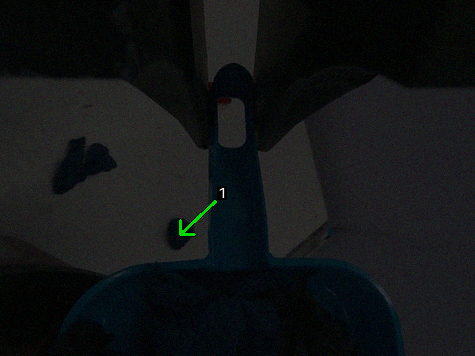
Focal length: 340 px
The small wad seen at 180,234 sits 18.7in from the camera.
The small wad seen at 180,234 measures 1.4in across.
